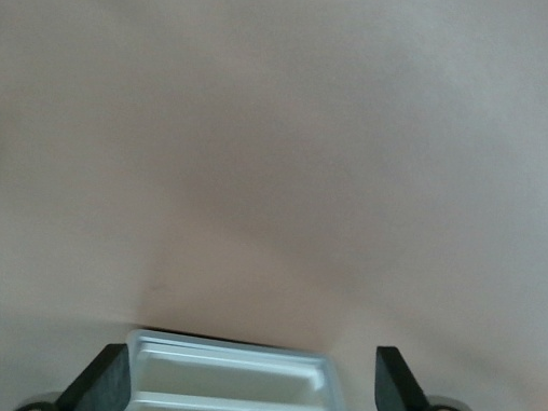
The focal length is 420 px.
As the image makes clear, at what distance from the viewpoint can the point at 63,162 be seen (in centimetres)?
39.4

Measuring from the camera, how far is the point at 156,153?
0.396m

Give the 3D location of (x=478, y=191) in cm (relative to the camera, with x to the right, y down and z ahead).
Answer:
(22.5, -1.5, 45.5)

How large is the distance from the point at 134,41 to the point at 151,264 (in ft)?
0.816

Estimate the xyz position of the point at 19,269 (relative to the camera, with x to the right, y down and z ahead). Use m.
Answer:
(-0.286, 0.072, 0.469)

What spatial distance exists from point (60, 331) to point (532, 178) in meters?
0.596

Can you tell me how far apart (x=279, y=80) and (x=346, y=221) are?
0.588 ft

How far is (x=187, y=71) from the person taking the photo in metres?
0.352

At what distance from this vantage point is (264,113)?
381 mm

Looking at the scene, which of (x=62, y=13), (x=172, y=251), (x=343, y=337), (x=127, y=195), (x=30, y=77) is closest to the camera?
(x=62, y=13)

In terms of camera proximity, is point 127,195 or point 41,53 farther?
point 127,195

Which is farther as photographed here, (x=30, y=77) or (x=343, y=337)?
(x=343, y=337)

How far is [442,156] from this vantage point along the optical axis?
42.5 cm

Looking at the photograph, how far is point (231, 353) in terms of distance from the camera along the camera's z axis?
566 mm

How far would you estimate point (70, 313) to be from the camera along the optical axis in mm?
519

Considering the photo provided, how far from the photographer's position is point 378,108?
1.268 ft

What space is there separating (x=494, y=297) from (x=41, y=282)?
0.582 meters

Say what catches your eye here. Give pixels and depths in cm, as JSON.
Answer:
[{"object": "cabinet", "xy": [249, 384], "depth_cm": 60.0}]
